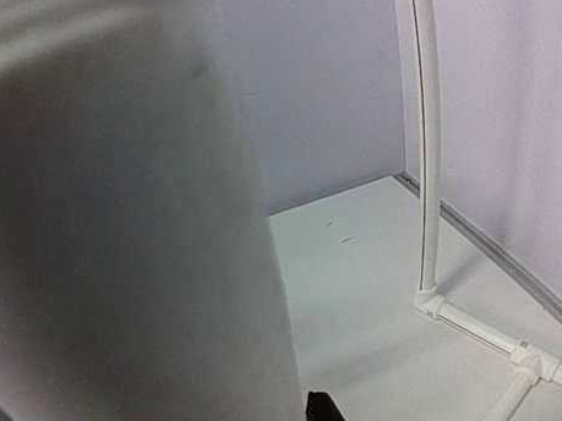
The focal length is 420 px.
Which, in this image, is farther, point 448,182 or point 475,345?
point 448,182

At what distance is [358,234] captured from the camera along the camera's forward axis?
30.48 inches

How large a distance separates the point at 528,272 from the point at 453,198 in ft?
0.749

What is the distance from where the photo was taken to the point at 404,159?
0.954 metres

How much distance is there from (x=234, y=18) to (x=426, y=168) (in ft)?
1.452

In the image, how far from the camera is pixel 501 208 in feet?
2.189

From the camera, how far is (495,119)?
61.7cm

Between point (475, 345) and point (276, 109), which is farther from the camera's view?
point (276, 109)

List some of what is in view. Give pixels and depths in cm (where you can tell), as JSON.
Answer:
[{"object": "pipe", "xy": [69, 247]}, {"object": "floor", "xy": [380, 224], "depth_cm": 78.6}]

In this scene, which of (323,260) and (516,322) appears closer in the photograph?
(516,322)

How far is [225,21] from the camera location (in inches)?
26.61

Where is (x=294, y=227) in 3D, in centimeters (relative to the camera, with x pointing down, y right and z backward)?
(3.2, 2.6, -82.3)

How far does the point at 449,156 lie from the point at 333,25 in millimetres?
334

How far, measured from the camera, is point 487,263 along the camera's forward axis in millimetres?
647

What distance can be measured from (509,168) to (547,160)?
3.47 inches

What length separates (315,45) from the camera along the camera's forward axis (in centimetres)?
75.2

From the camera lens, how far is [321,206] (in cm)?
87.1

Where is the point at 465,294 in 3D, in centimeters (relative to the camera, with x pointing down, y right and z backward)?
(12.9, 28.6, -60.3)
